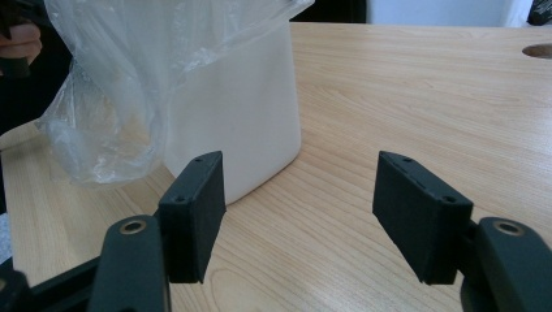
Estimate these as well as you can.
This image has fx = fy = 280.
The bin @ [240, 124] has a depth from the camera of 18.9 cm.
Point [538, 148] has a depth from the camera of 20.2 cm.
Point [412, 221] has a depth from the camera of 8.1 cm.
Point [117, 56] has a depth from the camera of 13.4 cm.
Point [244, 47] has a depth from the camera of 16.3 cm.
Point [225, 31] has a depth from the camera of 14.6 cm.
